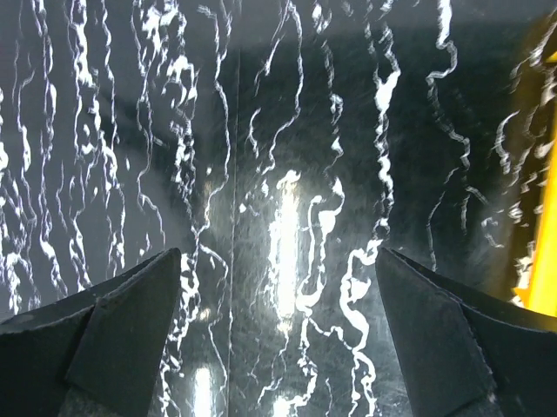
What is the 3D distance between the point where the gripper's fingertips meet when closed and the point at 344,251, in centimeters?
14.4

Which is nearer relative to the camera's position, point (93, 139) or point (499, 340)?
point (499, 340)

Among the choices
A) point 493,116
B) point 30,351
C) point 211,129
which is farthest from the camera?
point 211,129

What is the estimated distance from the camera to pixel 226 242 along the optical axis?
1.067ft

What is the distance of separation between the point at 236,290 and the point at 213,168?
0.390ft

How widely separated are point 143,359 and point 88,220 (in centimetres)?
34.0

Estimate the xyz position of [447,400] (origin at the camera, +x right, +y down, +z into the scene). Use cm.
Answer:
(4.3, 4.9, 8.7)

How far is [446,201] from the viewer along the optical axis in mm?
248

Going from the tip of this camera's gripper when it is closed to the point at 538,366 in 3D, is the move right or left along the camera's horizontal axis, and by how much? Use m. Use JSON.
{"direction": "right", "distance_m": 0.045}

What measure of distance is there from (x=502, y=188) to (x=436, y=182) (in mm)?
42

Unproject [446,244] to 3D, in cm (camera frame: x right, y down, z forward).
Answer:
(12.2, 2.4, 25.1)

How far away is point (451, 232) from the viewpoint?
249 millimetres

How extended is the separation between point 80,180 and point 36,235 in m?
0.12

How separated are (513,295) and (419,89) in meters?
0.16

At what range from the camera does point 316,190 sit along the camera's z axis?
0.28m

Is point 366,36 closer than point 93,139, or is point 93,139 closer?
point 366,36

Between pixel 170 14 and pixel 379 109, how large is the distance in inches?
8.50

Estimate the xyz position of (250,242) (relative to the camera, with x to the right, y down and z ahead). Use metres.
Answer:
(-0.029, 0.028, 0.315)

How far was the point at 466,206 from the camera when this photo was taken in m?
0.24

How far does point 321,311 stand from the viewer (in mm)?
297

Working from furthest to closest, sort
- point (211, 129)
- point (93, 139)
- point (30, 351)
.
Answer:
point (93, 139)
point (211, 129)
point (30, 351)

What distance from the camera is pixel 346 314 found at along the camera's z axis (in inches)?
11.36

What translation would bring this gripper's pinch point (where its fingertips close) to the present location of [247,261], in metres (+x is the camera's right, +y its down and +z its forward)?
(-0.030, 0.026, 0.169)

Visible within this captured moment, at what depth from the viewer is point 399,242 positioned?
264 mm

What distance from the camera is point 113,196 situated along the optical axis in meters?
0.37

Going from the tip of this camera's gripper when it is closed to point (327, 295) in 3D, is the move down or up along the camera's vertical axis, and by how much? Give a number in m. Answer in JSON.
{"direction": "down", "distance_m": 0.053}
